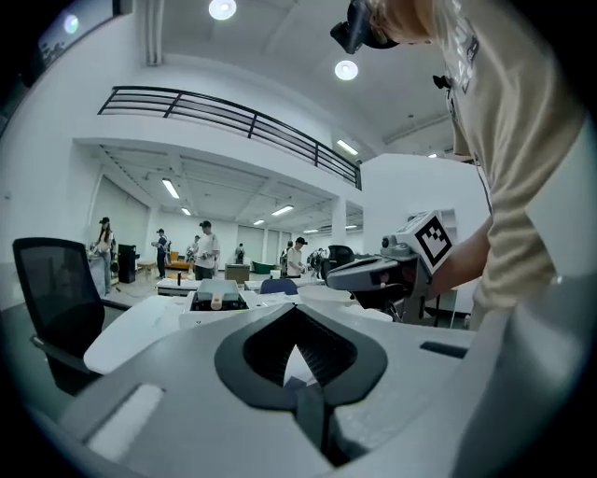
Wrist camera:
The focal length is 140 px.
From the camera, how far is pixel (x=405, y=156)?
259 centimetres
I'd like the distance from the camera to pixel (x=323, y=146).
305 centimetres
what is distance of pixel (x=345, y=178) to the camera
353 centimetres
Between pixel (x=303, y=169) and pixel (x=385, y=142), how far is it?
494 centimetres
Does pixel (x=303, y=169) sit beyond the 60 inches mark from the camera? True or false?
True
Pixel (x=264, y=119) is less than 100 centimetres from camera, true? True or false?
False
